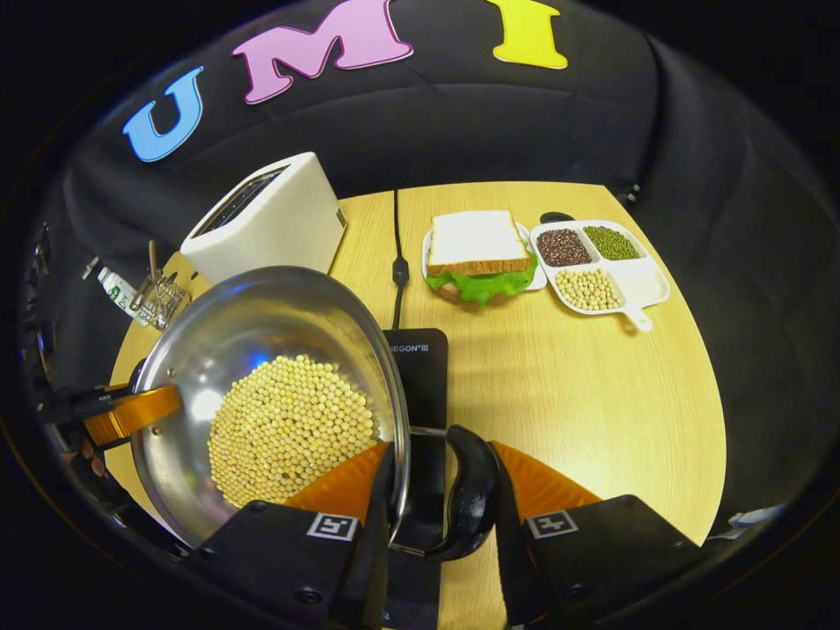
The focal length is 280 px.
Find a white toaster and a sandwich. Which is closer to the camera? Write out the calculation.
White toaster: at (274, 225), depth ≈ 24.3 cm
Sandwich: at (482, 262), depth ≈ 26.8 cm
Depths: 24.3 < 26.8
Closer: white toaster
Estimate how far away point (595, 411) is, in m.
0.213
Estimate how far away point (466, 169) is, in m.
0.547
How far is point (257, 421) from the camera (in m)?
0.188
